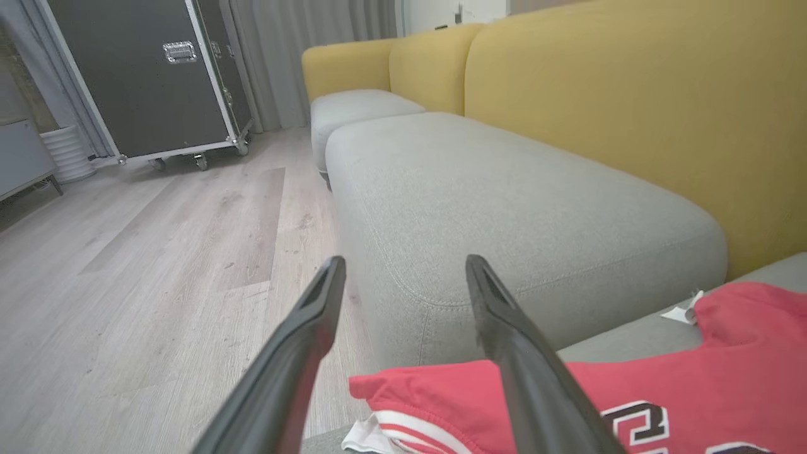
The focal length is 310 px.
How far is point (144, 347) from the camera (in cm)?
75.6
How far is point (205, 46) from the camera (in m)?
1.68
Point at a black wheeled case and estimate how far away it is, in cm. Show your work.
Location: (145, 75)
Endpoints: (85, 98), (216, 47)
Apparent span = √((216 − 85)² + (98 − 47)²) = 141 px
Actual span ≈ 75.5 cm
Distance from the camera = focal length × actual span / apparent span = 310 × 75.5 / 141 = 166.0 cm
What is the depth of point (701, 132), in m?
0.51
